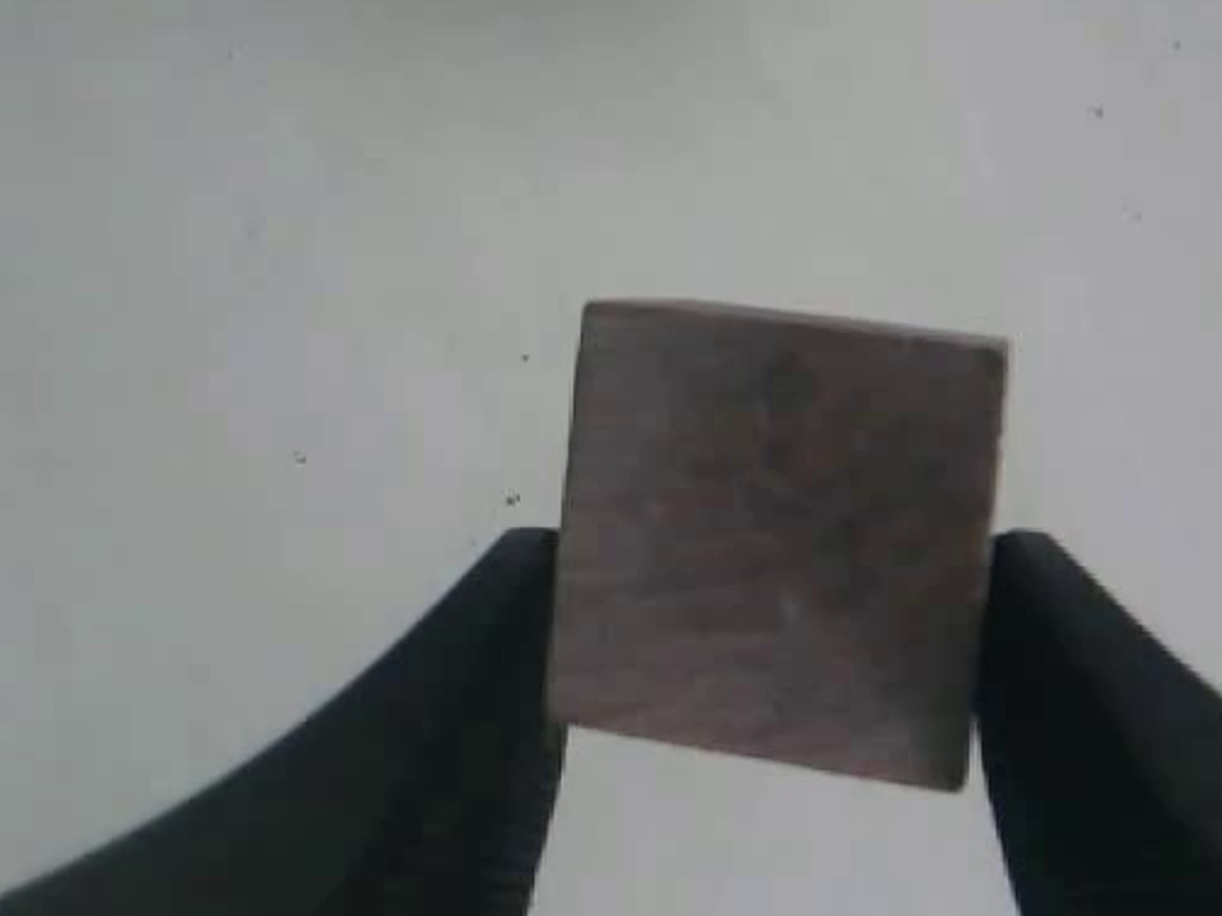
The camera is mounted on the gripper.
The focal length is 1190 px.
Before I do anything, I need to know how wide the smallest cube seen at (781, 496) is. Approx. 38 millimeters
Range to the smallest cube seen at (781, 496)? Approx. 106 millimeters
